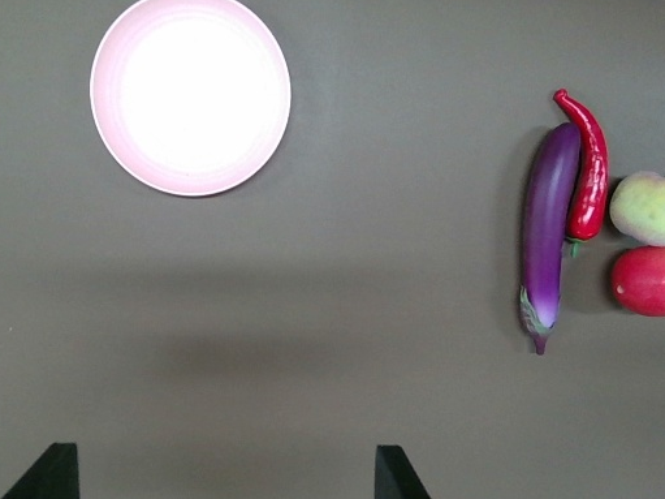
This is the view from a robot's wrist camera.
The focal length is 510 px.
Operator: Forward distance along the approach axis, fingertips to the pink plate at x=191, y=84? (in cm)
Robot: 36.5 cm
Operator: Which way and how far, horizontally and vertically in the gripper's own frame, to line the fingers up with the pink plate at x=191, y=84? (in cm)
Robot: left: 6.0 cm, then up: 21.4 cm
